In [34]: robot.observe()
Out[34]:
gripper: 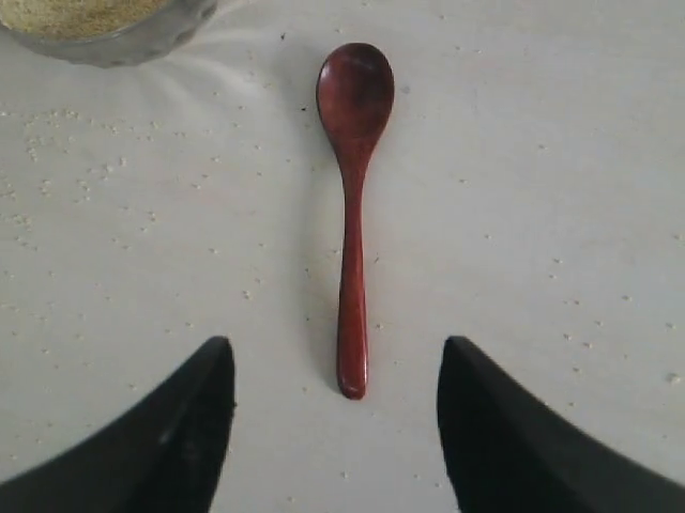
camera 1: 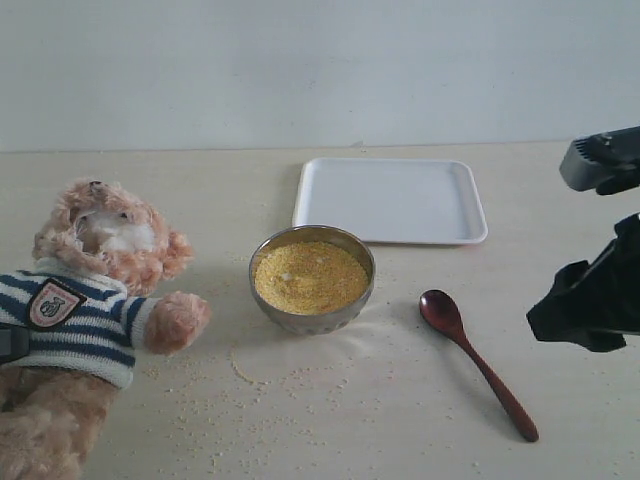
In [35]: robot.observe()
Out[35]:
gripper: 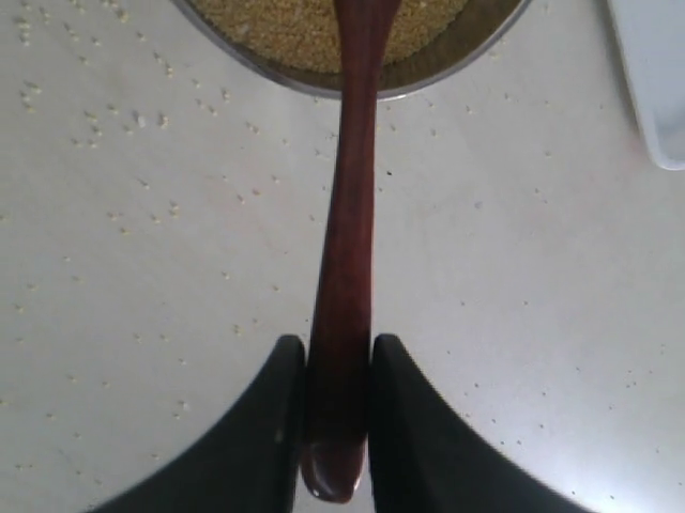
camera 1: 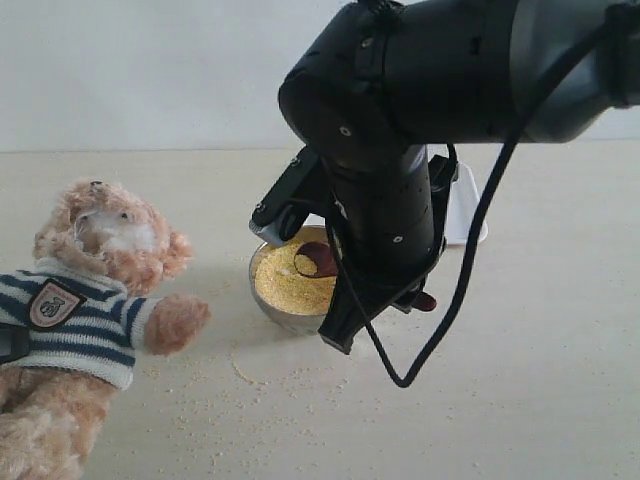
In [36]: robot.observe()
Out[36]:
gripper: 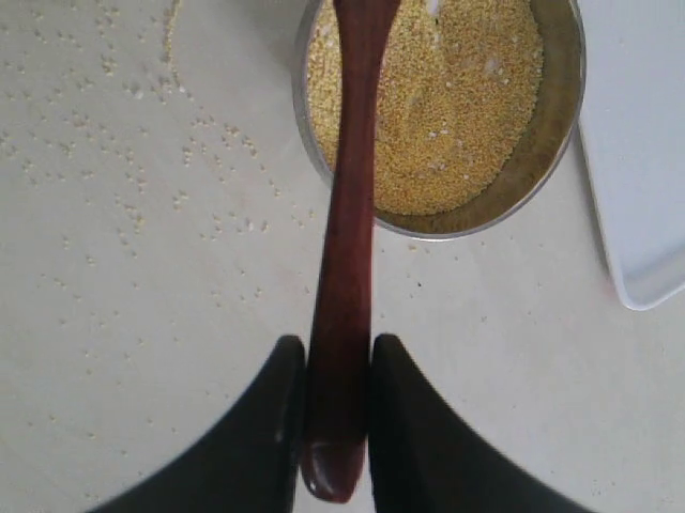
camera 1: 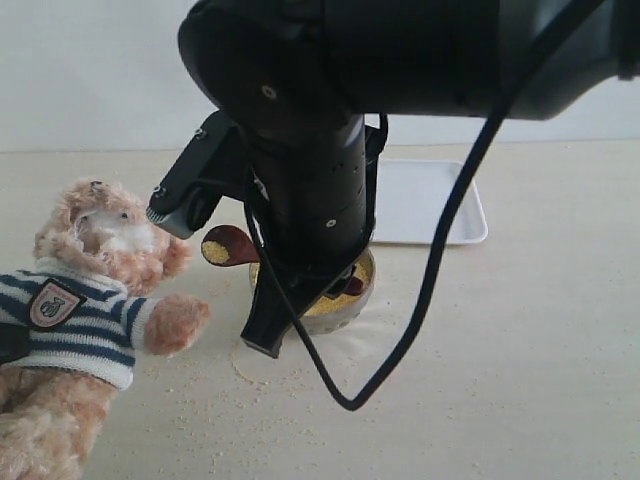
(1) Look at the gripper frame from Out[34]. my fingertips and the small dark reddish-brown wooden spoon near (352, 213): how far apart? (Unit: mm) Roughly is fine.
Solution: I estimate 157 mm.
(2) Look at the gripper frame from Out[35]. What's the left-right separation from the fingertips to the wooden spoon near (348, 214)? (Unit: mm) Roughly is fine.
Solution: About 2 mm right.
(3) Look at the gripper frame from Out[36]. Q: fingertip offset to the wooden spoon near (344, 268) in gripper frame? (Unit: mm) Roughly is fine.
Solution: The fingertips need to go 2 mm right, 27 mm up and 1 mm back.
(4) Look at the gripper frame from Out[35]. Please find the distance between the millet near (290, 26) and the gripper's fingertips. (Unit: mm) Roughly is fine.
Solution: Distance is 111 mm.
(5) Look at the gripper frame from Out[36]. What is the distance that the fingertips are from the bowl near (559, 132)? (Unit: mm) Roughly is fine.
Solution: Something like 189 mm.
